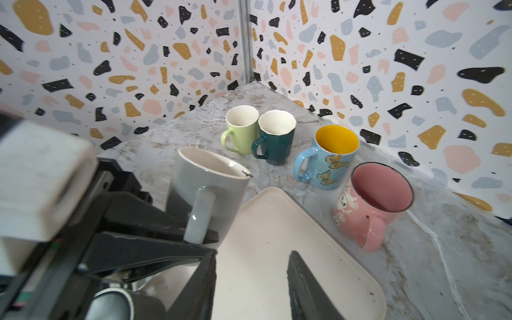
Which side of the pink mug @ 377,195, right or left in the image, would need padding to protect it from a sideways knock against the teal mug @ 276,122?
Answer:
left
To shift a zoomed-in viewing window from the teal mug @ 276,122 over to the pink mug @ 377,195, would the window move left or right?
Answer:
right
